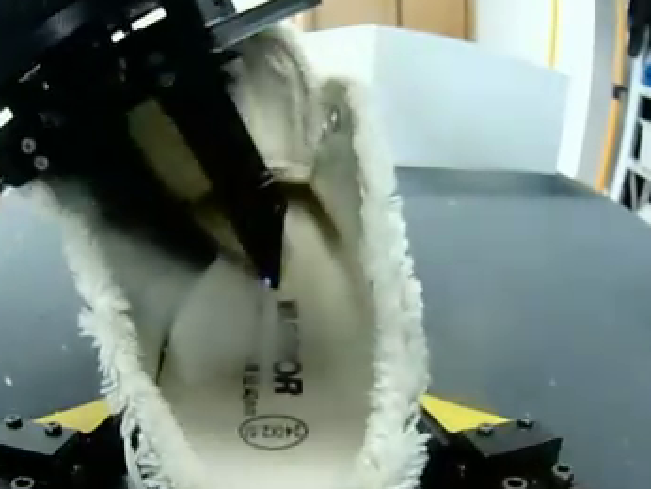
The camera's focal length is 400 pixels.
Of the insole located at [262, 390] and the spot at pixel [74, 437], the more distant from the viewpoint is the insole located at [262, 390].
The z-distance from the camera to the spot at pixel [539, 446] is 67 mm.
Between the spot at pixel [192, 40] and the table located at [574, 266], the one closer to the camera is the spot at pixel [192, 40].
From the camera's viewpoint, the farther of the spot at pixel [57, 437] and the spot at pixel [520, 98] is the spot at pixel [520, 98].
